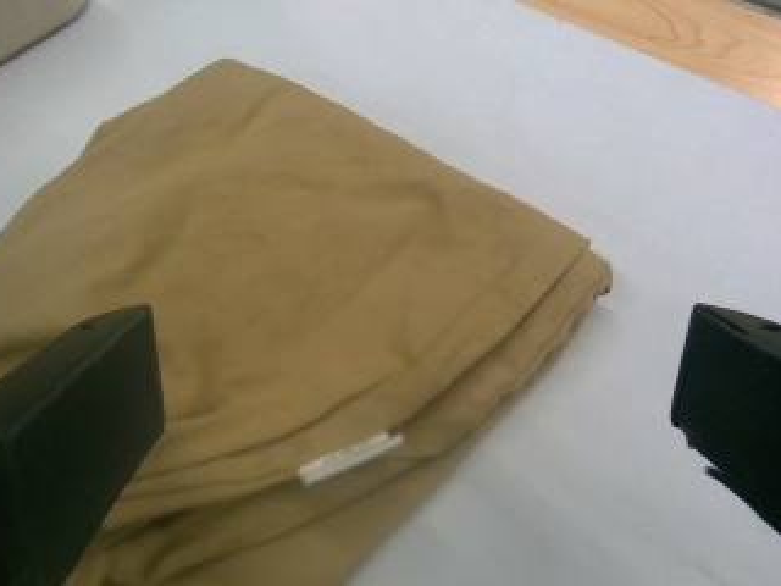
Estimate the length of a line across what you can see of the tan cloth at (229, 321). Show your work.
Physical size ~ 15.8 cm
Endpoints: (65, 172), (424, 497)
Size in the image = sqrt((424 - 65)**2 + (497 - 172)**2) = 484 px
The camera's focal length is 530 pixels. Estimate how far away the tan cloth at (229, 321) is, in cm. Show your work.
Depth = focal length * physical size / size in the image = 530 * 15.8 / 484 = 17.3 cm
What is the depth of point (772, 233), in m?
0.193
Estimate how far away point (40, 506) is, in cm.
6.1
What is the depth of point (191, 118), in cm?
20.3
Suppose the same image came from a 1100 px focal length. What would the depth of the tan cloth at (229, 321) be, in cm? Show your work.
Depth = focal length * physical size / size in the image = 1100 * 15.8 / 484 = 35.9 cm
